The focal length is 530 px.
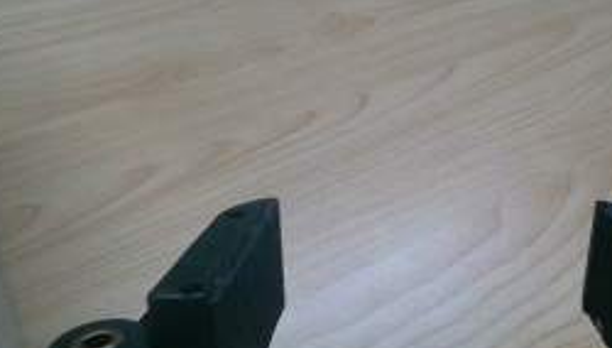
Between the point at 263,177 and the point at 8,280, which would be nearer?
the point at 8,280

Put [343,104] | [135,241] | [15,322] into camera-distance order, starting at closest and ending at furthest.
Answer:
[15,322] → [135,241] → [343,104]

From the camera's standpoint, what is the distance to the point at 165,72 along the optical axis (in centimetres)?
30.3

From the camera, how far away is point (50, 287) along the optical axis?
0.22 metres

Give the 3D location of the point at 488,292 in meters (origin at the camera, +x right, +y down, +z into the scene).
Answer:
(0.078, 0.051, 0.218)

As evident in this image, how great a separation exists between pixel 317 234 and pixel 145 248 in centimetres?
7.1

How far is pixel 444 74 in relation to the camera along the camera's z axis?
1.030 feet

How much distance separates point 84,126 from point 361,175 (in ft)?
0.44

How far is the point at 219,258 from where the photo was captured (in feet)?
0.27

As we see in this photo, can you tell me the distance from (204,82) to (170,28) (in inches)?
2.05

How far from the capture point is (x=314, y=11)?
350mm

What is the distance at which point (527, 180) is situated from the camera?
0.857 ft

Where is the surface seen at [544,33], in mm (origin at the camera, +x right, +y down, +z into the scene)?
(164, -97, 351)

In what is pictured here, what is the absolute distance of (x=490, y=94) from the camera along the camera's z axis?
305 mm

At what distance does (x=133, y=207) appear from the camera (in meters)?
0.24

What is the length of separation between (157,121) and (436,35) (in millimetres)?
181

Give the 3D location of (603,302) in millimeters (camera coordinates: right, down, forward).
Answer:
(54, 23, 88)

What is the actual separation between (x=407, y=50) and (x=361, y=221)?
0.14 m

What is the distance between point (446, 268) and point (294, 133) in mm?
104

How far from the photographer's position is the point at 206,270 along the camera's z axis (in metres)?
0.08

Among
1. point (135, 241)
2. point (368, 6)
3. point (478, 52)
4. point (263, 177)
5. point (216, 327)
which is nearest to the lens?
point (216, 327)

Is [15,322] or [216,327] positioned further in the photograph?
[15,322]
